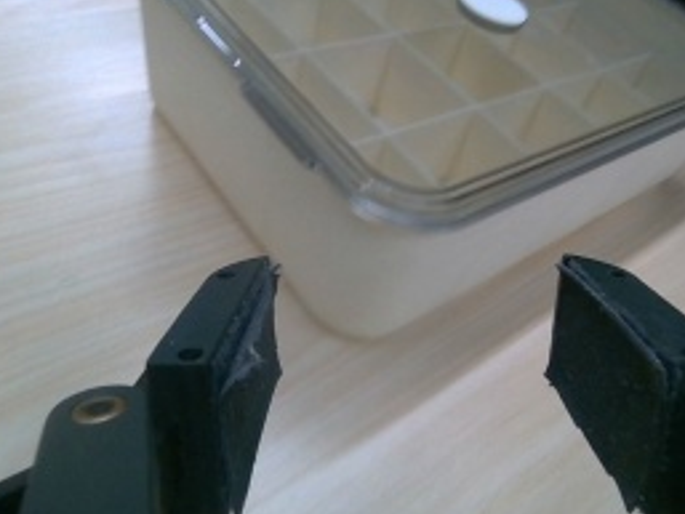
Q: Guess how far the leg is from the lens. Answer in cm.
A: Not found.
